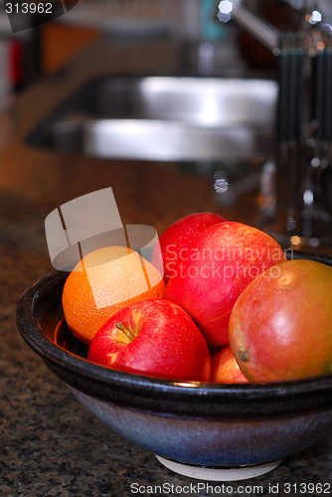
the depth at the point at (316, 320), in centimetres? approximately 64.7 cm
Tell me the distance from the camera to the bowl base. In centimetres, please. approximately 69.4 cm
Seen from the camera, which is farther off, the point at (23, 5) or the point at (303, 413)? the point at (23, 5)
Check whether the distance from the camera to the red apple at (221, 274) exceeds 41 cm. yes
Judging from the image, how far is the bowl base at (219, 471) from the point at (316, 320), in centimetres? approximately 12.9 cm
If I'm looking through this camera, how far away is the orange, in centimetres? approximately 74.9 cm
